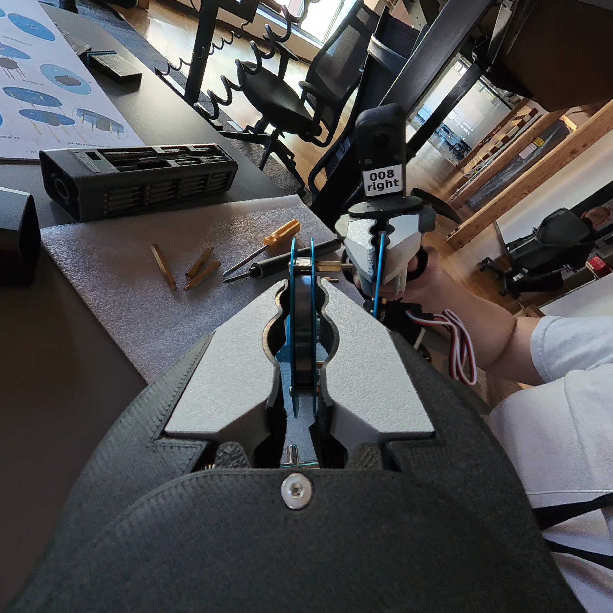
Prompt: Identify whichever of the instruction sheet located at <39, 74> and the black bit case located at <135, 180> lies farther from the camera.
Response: The instruction sheet.

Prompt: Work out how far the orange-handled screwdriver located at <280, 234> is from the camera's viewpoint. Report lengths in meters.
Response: 0.304 m.

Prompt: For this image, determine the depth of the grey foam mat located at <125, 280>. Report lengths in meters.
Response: 0.196 m.

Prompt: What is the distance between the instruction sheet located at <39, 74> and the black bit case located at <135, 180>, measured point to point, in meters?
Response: 0.190 m.

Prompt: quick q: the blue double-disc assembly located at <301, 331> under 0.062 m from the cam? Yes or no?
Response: No.

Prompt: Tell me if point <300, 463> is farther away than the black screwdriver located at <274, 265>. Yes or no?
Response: No.

